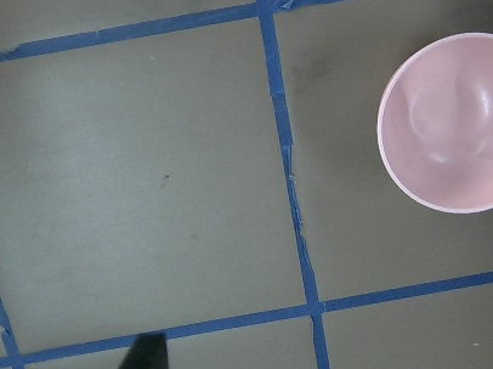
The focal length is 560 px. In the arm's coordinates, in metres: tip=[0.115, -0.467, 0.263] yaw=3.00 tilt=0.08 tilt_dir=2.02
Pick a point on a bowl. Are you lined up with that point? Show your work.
Bowl: at (468, 113)
Going straight down, the gripper lands at: (297, 158)
Gap right in the picture ~ 0.125 m
Gap up in the picture ~ 0.032 m
Picture right, in the arm's axes = (cos(yaw), sin(yaw)) = (cos(3.00), sin(3.00)) = (-0.990, 0.141)
Picture up, in the arm's axes = (-sin(yaw), cos(yaw)) = (-0.141, -0.990)
Move = gap right * picture right + gap up * picture up = 0.125 * (-0.990, 0.141) + 0.032 * (-0.141, -0.990) = (-0.128, -0.014) m
Target = tip + move = (0.115, -0.467) + (-0.128, -0.014) = (-0.013, -0.481) m
Distance to move = sqrt((-0.128)**2 + (-0.014)**2) = 0.129 m
Lined up (within 0.02 m)? 0.129 >= 0.02, so no
